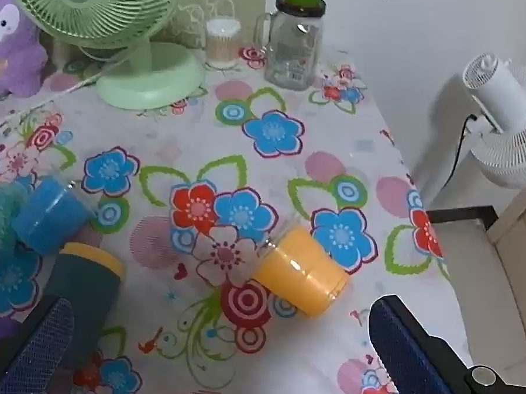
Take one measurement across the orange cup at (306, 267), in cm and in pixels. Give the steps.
Actual span ~ 5.8 cm
Opposite edges: (280, 298), (323, 248)
Span in the image = sqrt((323 - 280)**2 + (298 - 248)**2) = 66 px
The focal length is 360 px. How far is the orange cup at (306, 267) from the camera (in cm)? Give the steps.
Distance from the camera = focal length * actual span / span in the image = 360 * 5.8 / 66 = 31.6 cm
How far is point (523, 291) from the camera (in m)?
0.986
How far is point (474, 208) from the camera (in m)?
1.200
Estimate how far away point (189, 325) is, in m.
0.324
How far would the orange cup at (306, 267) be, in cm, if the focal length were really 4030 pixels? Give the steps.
Distance from the camera = focal length * actual span / span in the image = 4030 * 5.8 / 66 = 354.2 cm
